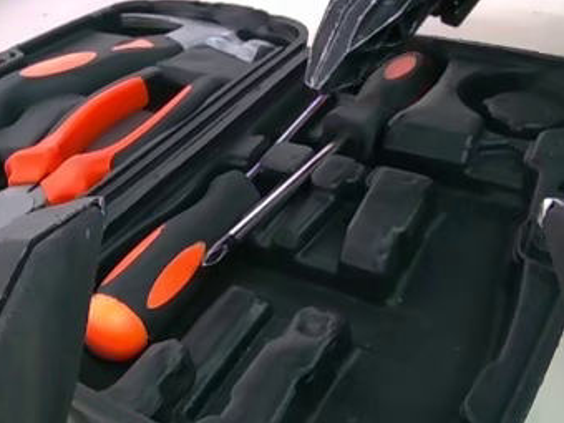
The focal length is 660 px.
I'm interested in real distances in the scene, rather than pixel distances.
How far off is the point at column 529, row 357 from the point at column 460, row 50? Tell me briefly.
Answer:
18.5 centimeters
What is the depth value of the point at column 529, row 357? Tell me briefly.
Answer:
Somewhere near 16.7 centimeters.
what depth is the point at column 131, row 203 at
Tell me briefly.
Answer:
It's about 22.0 centimeters away.
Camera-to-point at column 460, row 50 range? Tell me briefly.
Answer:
Estimated at 31.1 centimeters.
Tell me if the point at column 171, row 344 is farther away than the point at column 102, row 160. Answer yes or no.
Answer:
no
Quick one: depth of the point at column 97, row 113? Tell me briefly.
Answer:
It's 27.1 centimeters away.
